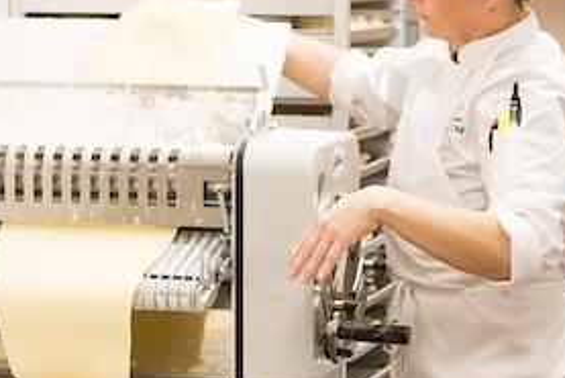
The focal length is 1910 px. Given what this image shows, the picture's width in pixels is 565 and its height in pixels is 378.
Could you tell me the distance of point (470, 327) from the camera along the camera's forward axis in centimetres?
314

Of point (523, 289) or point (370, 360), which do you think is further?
point (370, 360)

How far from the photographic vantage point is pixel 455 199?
3091mm

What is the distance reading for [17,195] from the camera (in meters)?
2.85

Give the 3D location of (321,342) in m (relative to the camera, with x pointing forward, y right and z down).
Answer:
(2.91, 0.06, 0.23)

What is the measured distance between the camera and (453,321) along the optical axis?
10.3 feet

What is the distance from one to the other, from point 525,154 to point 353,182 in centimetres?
29

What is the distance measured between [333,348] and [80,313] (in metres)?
0.43

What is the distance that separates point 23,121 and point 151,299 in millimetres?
420

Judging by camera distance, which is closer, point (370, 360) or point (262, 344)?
point (262, 344)

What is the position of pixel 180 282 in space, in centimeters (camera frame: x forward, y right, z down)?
(272, -15, 13)

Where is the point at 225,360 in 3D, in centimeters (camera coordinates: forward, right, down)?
(285, -9, 26)

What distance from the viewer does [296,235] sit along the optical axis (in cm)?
278

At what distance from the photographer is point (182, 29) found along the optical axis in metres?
3.05

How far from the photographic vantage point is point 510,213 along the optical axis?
2.93 meters

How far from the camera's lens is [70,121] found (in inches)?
116

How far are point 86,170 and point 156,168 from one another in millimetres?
106

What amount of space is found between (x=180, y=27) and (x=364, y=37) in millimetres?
821

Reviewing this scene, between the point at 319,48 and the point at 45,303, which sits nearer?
the point at 45,303

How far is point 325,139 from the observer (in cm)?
289

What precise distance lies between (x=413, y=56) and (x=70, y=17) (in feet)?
2.57
